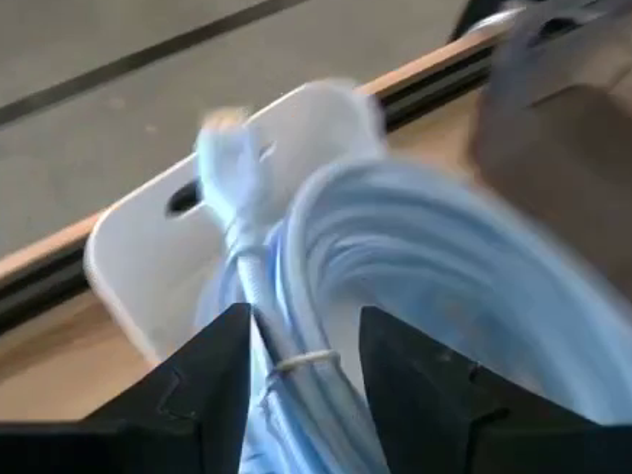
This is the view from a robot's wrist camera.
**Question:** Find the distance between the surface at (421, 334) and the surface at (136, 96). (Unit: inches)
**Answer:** 60.2

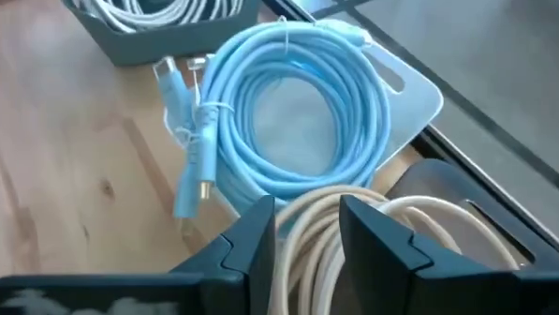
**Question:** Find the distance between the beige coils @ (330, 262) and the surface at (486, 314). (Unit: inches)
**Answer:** 4.9

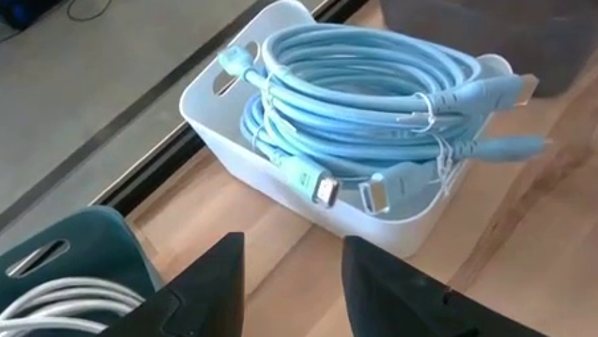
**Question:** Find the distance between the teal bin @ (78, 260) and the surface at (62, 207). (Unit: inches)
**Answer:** 55.1

